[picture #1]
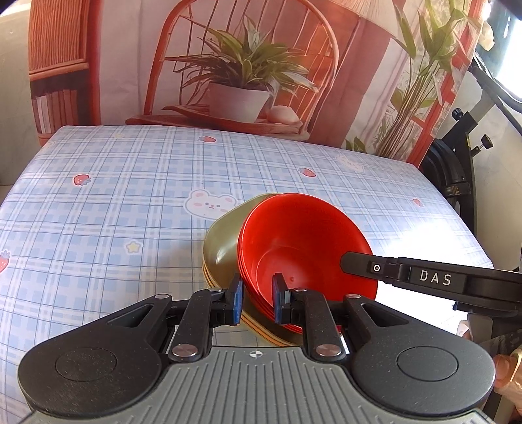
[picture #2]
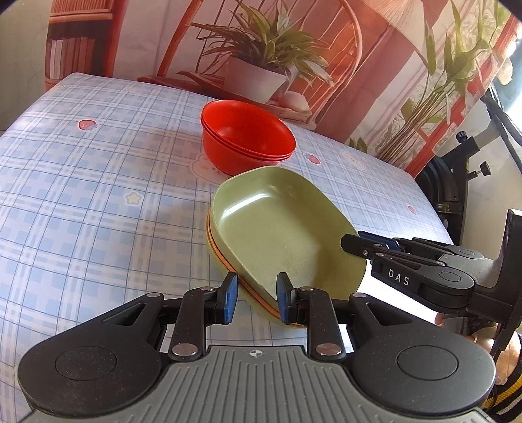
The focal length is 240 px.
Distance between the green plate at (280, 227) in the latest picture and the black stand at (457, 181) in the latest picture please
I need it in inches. 36.1
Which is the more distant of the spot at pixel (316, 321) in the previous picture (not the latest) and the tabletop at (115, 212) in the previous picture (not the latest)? tabletop at (115, 212) in the previous picture (not the latest)
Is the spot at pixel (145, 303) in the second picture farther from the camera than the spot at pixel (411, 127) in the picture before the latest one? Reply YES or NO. NO.
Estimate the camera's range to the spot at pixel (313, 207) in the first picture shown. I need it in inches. 7.9
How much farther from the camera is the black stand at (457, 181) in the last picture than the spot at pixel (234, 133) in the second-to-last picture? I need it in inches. 9.7
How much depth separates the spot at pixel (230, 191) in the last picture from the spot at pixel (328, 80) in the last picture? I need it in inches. 11.8
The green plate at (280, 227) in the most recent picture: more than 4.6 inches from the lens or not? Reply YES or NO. YES.
